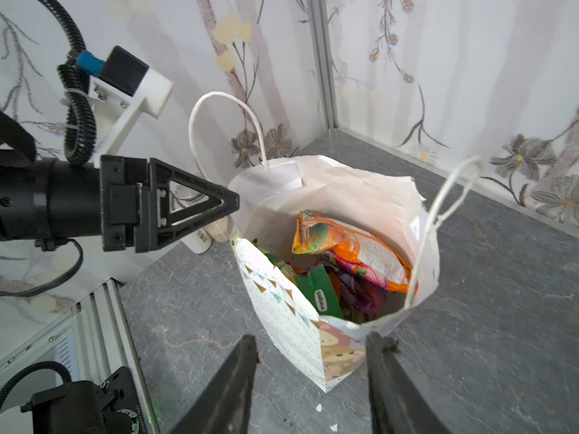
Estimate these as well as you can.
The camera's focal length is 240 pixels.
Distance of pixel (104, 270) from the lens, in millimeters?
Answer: It's roughly 603mm from the lens.
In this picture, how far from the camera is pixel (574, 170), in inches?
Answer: 15.1in, roughly.
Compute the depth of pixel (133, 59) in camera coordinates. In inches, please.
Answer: Close to 8.1in.
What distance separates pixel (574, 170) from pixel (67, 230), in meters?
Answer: roughly 0.692m
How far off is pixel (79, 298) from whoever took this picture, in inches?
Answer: Estimated at 23.7in.
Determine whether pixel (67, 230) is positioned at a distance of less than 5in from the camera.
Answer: No
